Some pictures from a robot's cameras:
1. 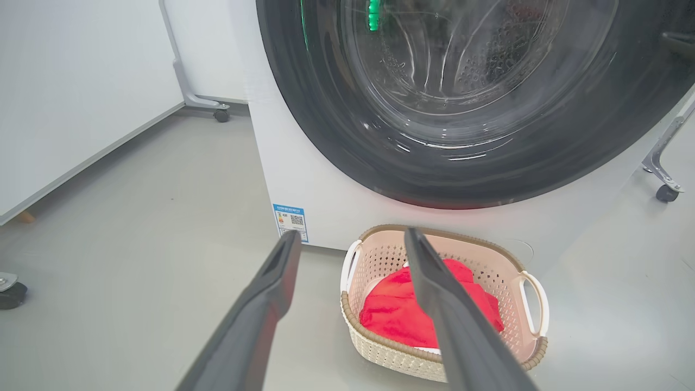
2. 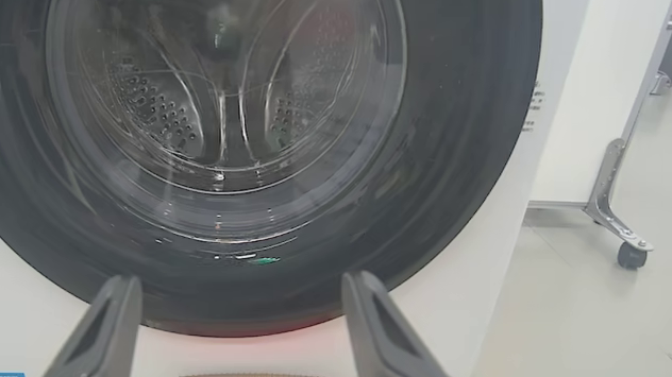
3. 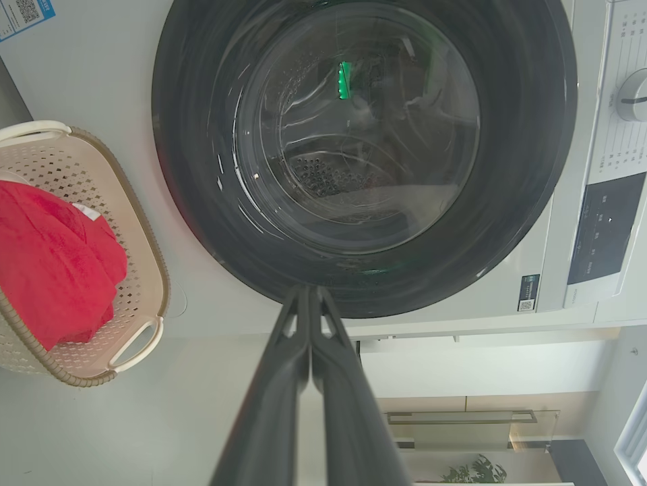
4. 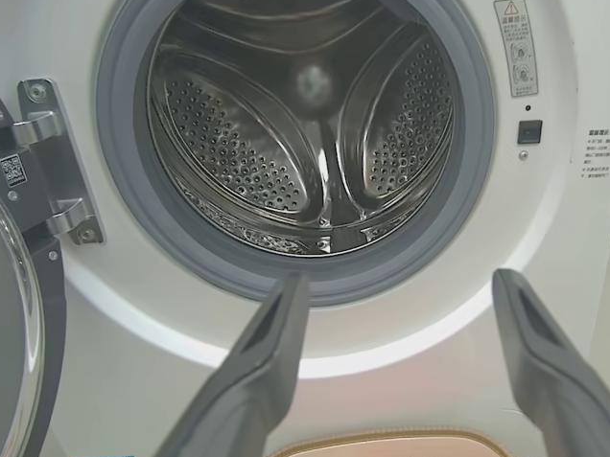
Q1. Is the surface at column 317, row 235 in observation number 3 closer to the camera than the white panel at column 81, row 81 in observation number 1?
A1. yes

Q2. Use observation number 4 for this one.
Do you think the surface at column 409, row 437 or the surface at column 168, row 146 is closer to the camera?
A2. the surface at column 168, row 146

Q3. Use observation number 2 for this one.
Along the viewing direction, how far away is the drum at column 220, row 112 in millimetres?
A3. approx. 471 mm

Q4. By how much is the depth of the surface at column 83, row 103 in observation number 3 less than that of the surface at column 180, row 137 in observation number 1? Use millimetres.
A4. 662 mm

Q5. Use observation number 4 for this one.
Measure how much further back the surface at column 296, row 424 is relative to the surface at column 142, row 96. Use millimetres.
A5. approx. 123 mm

